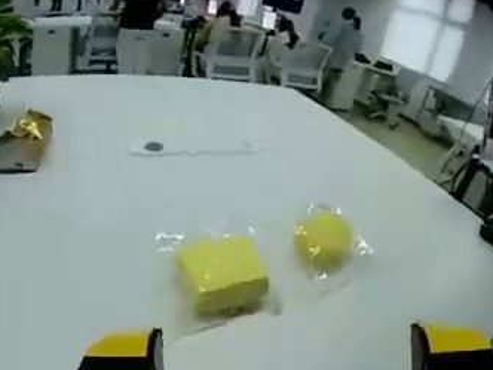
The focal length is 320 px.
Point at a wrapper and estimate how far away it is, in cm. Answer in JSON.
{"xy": [20, 147], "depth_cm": 37.0}
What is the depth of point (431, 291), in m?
0.428
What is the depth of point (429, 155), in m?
3.827
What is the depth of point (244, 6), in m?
5.901
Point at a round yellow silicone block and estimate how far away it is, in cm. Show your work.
Position in the image: (322, 237)
Opposite edges: (304, 219), (344, 259)
Span in pixels = sqrt((344 - 304)**2 + (259 - 219)**2) = 57 px
Real span ~ 7.9 cm
Distance = focal length * real span / span in pixels = 320 * 7.9 / 57 = 44.4 cm
